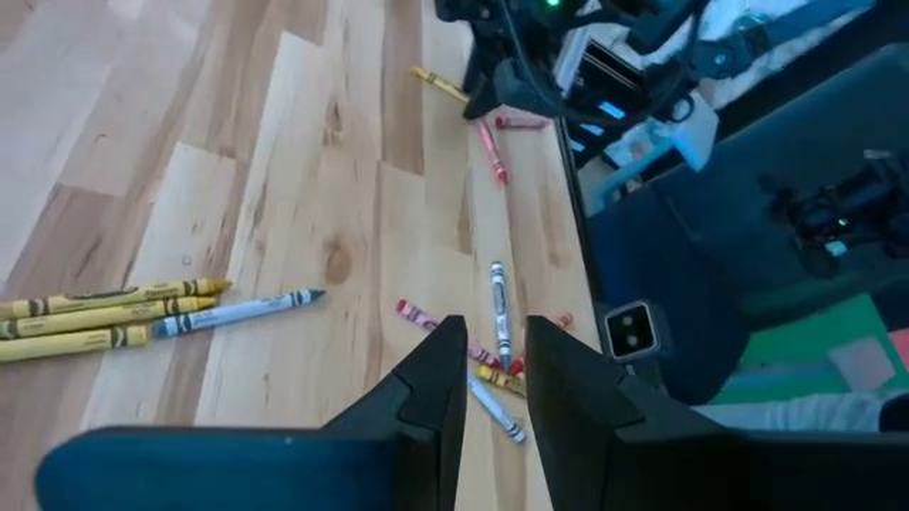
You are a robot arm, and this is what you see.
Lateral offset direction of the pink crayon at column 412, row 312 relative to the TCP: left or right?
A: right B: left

B: left

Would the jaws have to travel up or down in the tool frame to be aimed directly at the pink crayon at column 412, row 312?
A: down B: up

A: down

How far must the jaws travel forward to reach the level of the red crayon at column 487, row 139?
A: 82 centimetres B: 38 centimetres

B: 38 centimetres

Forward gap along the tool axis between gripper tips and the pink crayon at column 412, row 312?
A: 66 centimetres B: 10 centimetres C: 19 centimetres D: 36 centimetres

C: 19 centimetres

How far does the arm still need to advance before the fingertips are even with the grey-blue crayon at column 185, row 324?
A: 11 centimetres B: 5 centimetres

A: 11 centimetres

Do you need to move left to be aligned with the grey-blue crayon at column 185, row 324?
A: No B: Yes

B: Yes

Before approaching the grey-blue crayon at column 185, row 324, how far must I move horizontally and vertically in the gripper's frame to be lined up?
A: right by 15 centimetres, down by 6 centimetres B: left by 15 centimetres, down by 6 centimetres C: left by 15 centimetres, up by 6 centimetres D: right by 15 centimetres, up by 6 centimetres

B: left by 15 centimetres, down by 6 centimetres

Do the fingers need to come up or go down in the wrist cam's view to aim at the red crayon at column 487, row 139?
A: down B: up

B: up

